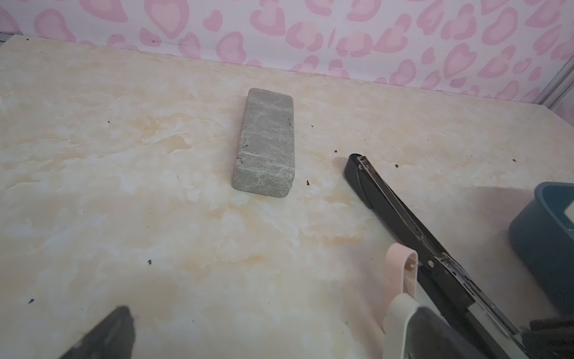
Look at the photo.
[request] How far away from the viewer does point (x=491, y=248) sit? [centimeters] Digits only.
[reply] 36.1
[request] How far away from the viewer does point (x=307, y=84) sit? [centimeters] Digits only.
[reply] 52.6
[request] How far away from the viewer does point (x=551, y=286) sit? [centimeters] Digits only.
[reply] 32.7
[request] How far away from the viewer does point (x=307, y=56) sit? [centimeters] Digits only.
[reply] 57.3
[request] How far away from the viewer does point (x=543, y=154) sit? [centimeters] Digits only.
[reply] 55.8
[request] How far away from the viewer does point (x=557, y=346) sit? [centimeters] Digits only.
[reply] 22.3
